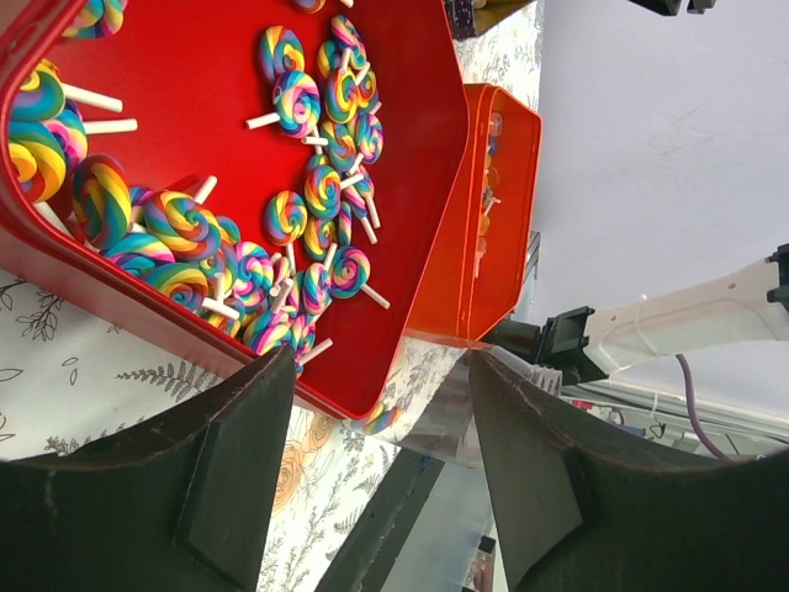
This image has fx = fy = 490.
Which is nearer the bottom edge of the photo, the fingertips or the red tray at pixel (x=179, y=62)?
the fingertips
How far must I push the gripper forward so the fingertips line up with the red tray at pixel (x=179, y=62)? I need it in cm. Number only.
8.8
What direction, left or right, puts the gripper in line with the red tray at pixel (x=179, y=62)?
left
